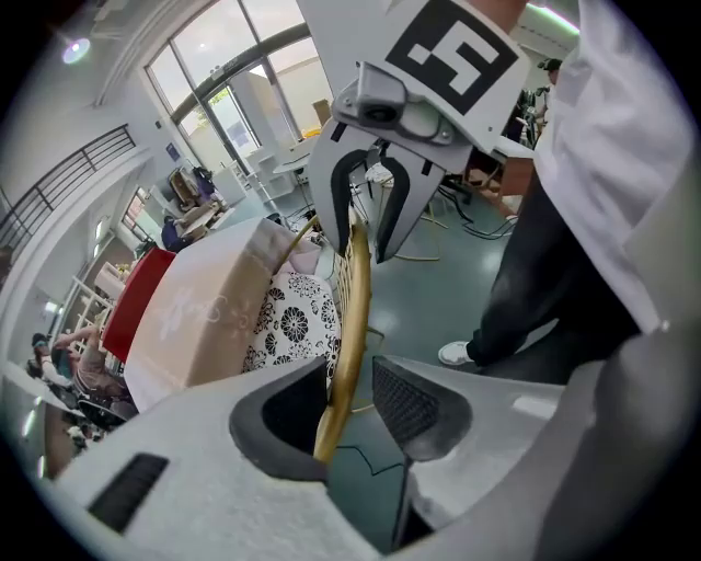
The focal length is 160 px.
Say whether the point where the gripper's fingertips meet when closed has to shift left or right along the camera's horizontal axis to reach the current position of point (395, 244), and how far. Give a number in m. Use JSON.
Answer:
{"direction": "right", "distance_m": 0.033}

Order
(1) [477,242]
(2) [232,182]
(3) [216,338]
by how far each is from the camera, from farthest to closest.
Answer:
(2) [232,182] > (1) [477,242] > (3) [216,338]

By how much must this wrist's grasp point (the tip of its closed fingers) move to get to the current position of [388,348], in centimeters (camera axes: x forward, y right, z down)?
(64.4, 17.4, 29.5)

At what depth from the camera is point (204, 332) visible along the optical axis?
24.5cm

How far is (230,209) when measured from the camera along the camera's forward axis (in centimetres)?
296.1

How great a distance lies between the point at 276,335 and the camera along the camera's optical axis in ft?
1.40

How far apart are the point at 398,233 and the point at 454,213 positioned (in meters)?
1.39

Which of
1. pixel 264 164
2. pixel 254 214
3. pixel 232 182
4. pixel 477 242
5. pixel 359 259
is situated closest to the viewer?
pixel 359 259

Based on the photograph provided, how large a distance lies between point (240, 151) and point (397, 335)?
15.043ft

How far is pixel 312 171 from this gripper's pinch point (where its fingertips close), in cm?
14.0

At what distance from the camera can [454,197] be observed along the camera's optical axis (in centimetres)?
127.5

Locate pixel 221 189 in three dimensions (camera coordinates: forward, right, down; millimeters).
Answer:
(2885, -2885, -1980)

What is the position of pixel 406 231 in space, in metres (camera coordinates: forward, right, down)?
(0.136, 0.048, -0.039)

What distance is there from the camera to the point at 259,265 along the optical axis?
15.99 inches

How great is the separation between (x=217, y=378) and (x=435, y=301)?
918mm

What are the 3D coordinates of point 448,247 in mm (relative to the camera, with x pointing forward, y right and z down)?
(992, 646, -200)

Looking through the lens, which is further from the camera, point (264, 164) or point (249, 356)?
point (264, 164)

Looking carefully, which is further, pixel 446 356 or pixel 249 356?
pixel 446 356

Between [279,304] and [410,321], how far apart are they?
2.070 ft

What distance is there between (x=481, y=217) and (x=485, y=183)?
64.6 cm

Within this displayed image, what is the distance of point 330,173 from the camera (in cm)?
11.3

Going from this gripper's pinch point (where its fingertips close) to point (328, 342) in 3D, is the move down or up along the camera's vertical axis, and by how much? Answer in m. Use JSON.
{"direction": "down", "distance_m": 0.089}

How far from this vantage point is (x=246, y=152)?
2823 mm

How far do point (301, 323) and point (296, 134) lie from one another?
389.1cm

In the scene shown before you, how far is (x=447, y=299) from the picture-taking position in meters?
0.81

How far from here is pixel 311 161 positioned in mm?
109

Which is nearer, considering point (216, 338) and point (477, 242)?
point (216, 338)
